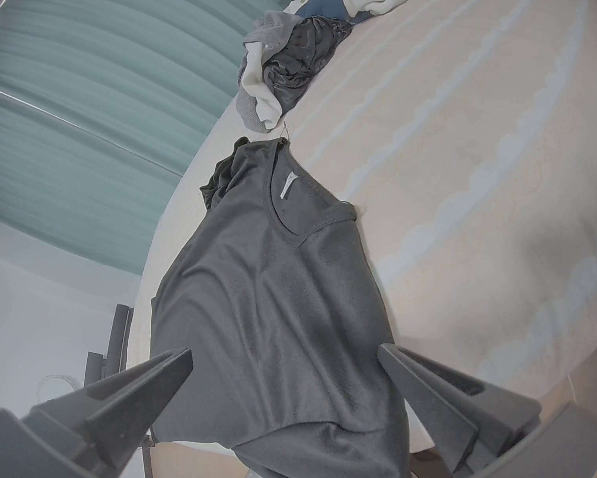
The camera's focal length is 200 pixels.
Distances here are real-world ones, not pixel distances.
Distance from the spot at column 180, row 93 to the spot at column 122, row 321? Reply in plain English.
The estimated distance from the spot at column 180, row 93 to the spot at column 122, row 321 is 2461 millimeters.
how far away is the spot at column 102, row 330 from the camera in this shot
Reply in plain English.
Along the camera's viewing axis, the spot at column 102, row 330 is 1611 millimeters out.
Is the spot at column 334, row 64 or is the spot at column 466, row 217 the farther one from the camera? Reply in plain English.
Measured from the camera, the farther of the spot at column 334, row 64 and the spot at column 466, row 217 is the spot at column 334, row 64.
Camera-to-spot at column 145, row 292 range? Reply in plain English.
Looking through the camera, the spot at column 145, row 292 is about 774 millimeters away.
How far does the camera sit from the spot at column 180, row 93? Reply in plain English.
In camera coordinates, the spot at column 180, row 93 has a depth of 1152 millimeters.
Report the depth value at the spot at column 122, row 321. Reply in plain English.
The spot at column 122, row 321 lies at roughly 1774 millimeters from the camera.
